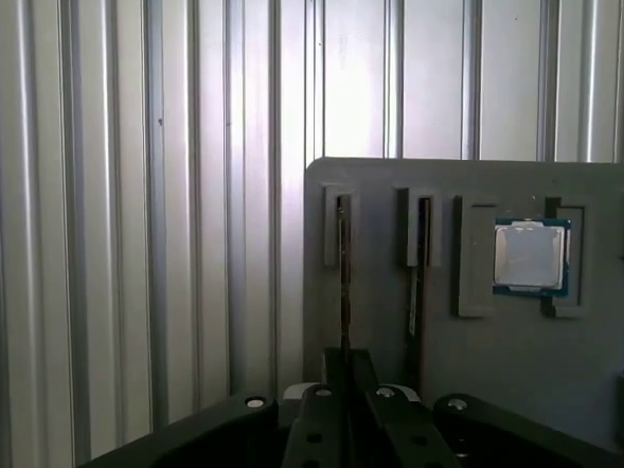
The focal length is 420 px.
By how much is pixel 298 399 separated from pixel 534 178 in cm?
16.0

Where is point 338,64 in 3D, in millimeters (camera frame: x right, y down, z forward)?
(13, -84, 206)

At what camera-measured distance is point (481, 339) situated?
208mm

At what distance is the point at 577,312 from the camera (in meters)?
0.197

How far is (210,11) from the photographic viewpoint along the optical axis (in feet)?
0.666

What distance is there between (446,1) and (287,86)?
0.089 metres

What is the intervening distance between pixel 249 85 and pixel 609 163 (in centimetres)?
18.2

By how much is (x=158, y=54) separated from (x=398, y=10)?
0.121m

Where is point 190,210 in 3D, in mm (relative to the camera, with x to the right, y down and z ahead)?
(-61, -12, 209)

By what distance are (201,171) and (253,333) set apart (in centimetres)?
8.5

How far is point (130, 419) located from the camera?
214mm

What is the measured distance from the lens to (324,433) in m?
0.092

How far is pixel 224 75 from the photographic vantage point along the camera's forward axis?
0.205 meters

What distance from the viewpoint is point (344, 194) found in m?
0.196

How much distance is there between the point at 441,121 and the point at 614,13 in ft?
0.339

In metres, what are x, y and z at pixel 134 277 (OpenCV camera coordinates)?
(-0.089, 0.022, 0.210)

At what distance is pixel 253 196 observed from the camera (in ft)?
0.685

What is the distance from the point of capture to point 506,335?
208mm
